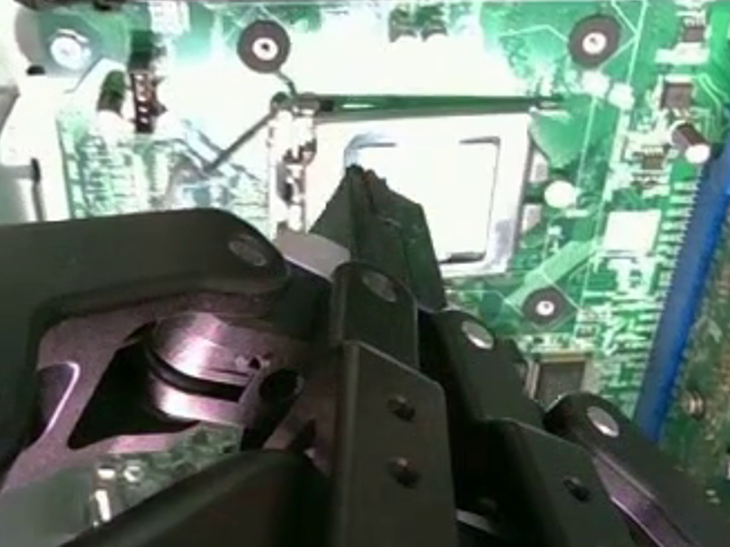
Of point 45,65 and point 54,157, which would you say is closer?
point 45,65

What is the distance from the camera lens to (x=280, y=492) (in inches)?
3.40

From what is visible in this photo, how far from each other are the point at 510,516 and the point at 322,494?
0.024 m

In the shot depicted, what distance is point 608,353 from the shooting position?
26.1 centimetres

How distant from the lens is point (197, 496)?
0.081 metres

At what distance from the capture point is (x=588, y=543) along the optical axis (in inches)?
3.46

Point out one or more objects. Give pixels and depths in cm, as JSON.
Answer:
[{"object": "cpu", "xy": [469, 184], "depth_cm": 21.7}]

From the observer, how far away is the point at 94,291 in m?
0.092

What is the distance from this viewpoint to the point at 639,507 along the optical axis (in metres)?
0.112

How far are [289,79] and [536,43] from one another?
57 millimetres

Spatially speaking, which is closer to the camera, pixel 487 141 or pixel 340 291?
pixel 340 291

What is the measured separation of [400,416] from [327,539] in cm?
2.4

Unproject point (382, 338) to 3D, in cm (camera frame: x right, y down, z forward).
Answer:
(0.2, 0.8, 11.2)

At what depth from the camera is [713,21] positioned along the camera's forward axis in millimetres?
207

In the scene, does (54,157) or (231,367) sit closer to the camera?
(231,367)

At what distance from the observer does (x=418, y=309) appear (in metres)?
0.130

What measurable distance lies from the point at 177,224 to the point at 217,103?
0.325ft

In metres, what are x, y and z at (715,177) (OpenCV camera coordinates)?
(0.085, -0.023, 0.220)
